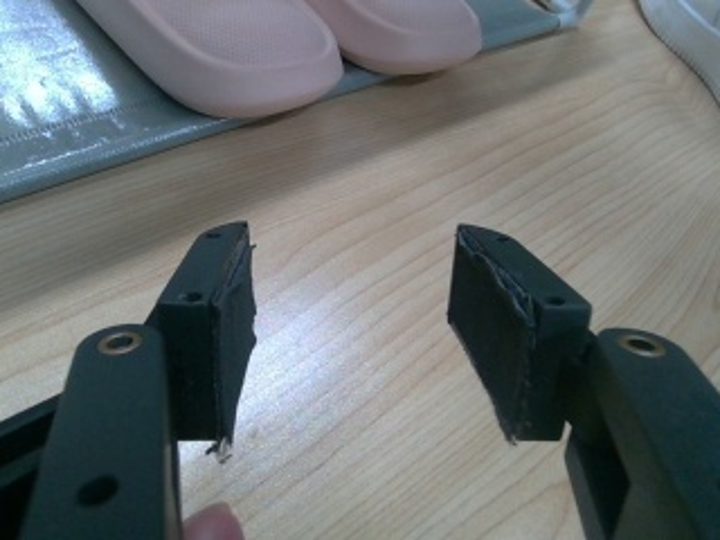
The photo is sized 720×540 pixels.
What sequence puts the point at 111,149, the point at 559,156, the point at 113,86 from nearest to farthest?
the point at 111,149 < the point at 113,86 < the point at 559,156

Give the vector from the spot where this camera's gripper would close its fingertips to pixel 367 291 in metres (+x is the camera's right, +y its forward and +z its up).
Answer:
(0.002, 0.087, -0.007)

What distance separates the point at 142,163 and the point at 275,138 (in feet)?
0.207

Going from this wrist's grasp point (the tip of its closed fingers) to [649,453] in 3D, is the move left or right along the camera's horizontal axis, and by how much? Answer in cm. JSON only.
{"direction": "right", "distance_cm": 3.1}

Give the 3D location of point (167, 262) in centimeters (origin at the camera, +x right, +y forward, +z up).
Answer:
(-7.3, 17.9, 0.3)

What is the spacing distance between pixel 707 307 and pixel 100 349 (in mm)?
280

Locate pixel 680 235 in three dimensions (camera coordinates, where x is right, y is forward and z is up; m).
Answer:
(0.176, 0.283, 0.019)

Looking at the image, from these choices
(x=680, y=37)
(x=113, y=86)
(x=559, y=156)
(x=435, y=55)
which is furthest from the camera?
(x=680, y=37)

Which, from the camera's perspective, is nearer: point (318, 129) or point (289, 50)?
point (289, 50)

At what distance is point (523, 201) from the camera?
260 mm

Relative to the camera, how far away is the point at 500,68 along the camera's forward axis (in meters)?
0.330

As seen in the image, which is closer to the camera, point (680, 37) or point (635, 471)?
point (635, 471)

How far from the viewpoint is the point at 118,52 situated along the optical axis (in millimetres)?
227

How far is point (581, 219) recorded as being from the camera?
0.265 metres

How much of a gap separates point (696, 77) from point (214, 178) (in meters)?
0.405

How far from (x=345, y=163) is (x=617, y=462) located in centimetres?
18.9

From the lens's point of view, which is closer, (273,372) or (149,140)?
(273,372)

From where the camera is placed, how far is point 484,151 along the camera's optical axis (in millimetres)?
274

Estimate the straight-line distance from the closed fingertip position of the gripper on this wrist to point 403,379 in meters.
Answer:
0.081

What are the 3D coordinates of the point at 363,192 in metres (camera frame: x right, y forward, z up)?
(0.001, 0.229, 0.036)

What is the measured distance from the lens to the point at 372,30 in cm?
24.8

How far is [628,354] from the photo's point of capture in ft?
0.237

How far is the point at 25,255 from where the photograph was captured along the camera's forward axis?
163 millimetres

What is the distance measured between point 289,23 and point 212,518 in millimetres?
205

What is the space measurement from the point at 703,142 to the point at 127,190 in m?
0.370

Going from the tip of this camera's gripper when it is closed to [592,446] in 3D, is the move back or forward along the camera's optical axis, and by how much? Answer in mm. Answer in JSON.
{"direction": "back", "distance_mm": 37}

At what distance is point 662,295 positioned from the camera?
250 millimetres
